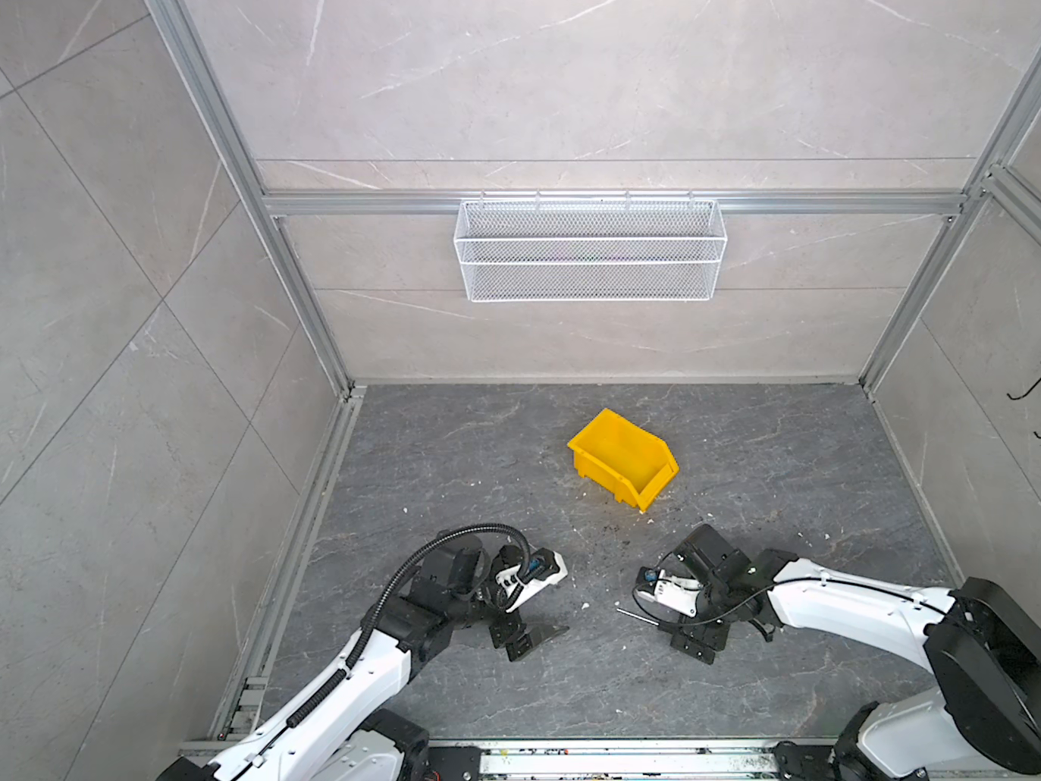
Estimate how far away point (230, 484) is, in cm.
87.3
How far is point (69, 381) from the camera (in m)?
0.61
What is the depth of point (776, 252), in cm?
103.1
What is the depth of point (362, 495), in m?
1.05
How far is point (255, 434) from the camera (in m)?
0.95
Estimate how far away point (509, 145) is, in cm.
88.0
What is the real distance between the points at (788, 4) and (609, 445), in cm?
73.2
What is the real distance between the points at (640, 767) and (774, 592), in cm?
35.4
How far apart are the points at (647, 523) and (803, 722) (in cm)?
38.4
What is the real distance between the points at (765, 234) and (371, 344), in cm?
83.1
